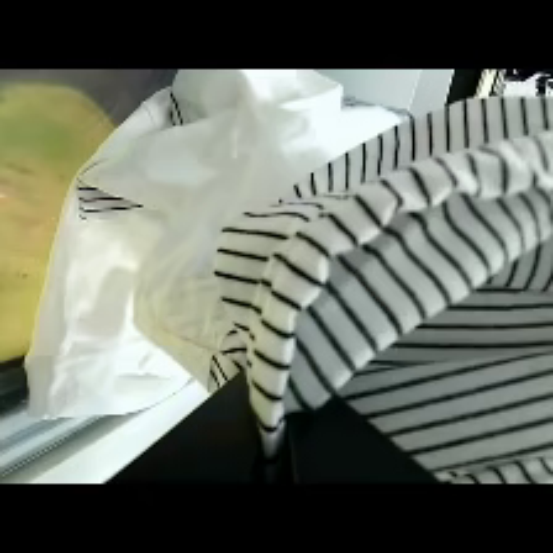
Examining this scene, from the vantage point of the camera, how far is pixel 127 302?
33.3 centimetres

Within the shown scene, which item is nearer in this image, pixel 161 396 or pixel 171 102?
pixel 171 102

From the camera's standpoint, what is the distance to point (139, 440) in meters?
0.433

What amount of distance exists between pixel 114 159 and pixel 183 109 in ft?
0.160

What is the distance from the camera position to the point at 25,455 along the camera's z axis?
1.032 feet

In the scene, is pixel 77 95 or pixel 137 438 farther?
pixel 137 438

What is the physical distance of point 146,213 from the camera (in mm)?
308

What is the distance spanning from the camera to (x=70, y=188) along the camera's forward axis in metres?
0.279

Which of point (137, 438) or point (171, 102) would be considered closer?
point (171, 102)

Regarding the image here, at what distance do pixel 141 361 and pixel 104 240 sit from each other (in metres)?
0.103

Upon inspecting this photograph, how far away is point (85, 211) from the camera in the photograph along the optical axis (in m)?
0.291

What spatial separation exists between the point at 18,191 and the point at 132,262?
0.086 meters

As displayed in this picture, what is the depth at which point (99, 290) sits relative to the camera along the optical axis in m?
0.310

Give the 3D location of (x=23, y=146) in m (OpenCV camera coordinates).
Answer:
(-0.098, -0.058, 0.248)

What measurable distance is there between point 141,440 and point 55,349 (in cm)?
16.4

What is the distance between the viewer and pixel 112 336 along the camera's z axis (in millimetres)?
329

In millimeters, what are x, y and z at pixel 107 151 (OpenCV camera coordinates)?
(-75, -67, 294)

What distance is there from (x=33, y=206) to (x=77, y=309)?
60 mm

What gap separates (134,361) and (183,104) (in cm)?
15.8

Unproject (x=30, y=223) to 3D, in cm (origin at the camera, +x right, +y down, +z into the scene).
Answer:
(-10.1, -2.8, 26.3)

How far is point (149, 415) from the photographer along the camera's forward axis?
1.423ft
